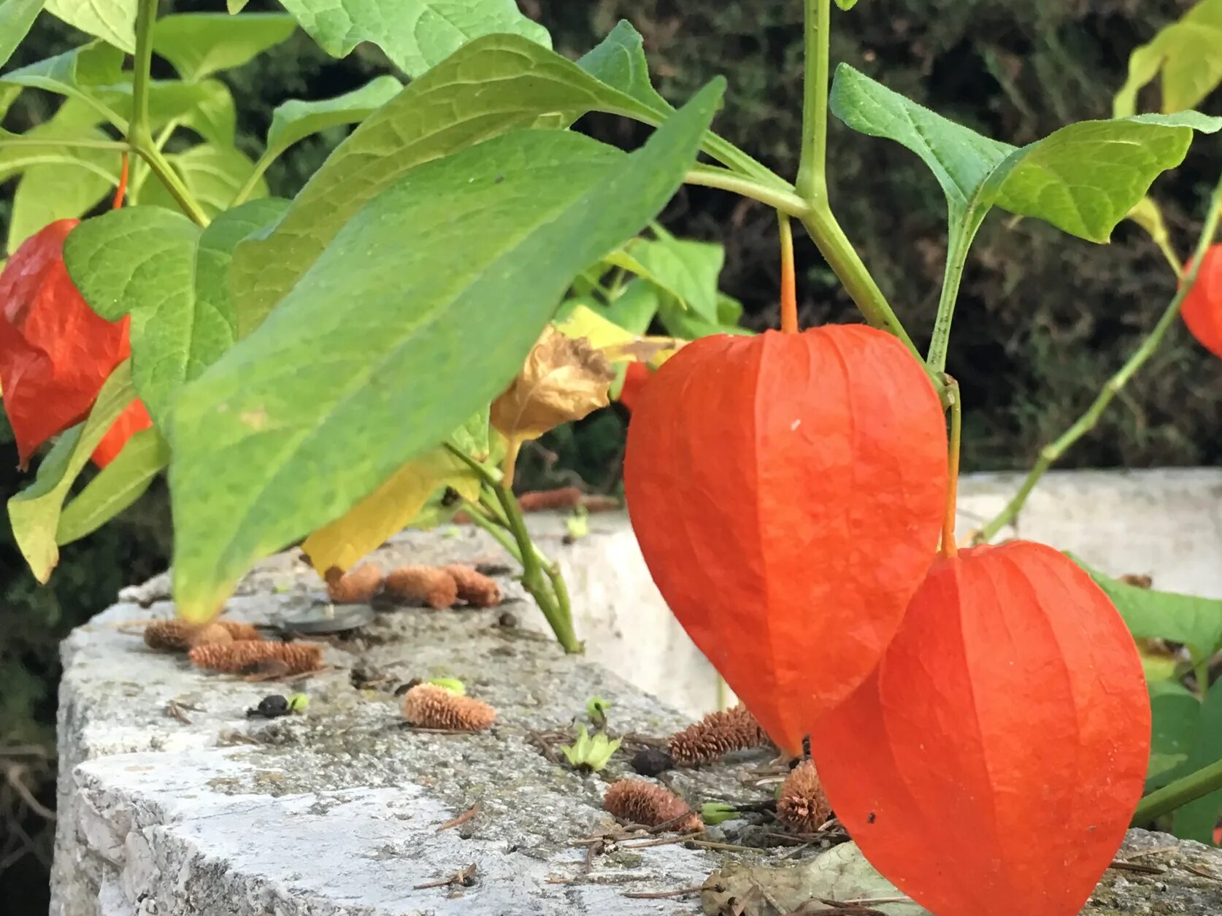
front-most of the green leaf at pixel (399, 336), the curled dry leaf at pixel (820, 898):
green leaf
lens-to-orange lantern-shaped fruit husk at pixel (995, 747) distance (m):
0.286
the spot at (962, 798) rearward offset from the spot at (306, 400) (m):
0.040
